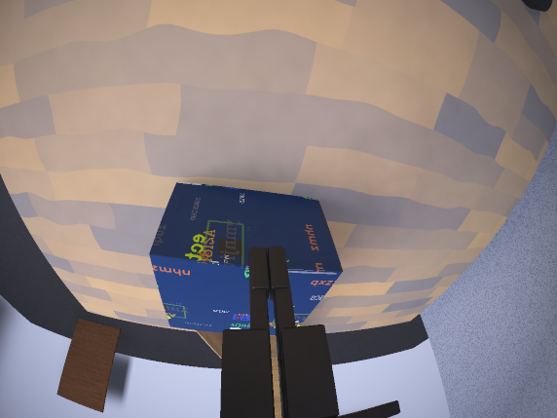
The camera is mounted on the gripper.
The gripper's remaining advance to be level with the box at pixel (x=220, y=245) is 19 millimetres.
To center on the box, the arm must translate left.
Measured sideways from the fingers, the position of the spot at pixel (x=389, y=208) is 138 millimetres right.
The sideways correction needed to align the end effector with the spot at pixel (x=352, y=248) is 113 millimetres right.
